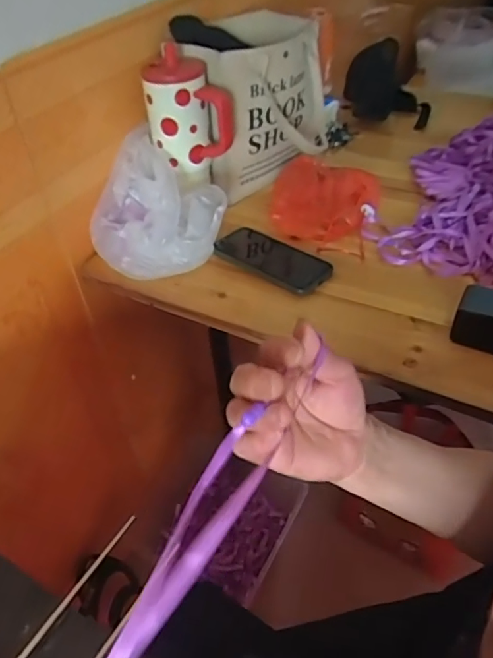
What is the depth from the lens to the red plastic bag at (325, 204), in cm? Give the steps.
Opposite edges: (270, 197), (379, 197)
Actual size across the line of sight ≈ 16.7 cm
Apparent size = 379 - 270 = 109 px
Focal length ≈ 520 px
Distance from the camera = focal length · actual size / apparent size = 520 · 16.7 / 109 = 79.7 cm
